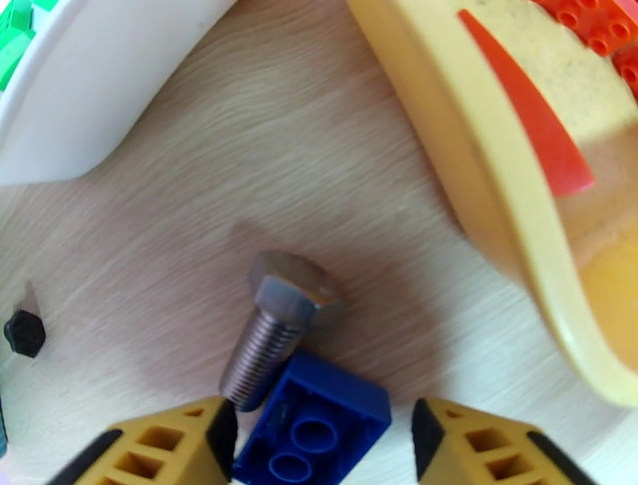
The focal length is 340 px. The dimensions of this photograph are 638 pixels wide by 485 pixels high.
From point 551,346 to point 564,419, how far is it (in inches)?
1.68

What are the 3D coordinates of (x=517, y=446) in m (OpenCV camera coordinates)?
(0.046, 0.046, 0.057)

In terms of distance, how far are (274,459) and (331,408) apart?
2.5 cm

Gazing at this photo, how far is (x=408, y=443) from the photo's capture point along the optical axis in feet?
0.337

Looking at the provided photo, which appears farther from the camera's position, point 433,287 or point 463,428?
point 433,287

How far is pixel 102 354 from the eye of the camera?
11.1cm

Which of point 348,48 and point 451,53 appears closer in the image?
point 451,53

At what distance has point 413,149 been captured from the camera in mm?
93

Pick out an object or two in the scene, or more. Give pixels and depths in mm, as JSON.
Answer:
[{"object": "blue brick", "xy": [308, 431], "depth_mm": 86}]

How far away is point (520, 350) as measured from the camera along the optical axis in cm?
9.6

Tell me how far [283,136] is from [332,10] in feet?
0.158

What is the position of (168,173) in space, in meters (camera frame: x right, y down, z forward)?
(-0.050, -0.025, 0.100)

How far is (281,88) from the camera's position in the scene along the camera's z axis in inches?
3.71

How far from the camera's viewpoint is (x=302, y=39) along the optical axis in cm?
9.2

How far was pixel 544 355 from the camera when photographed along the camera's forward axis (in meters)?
0.095

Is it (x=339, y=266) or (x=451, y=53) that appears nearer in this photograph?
(x=451, y=53)

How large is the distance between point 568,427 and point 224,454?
0.451ft

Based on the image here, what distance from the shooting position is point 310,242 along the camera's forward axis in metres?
0.098
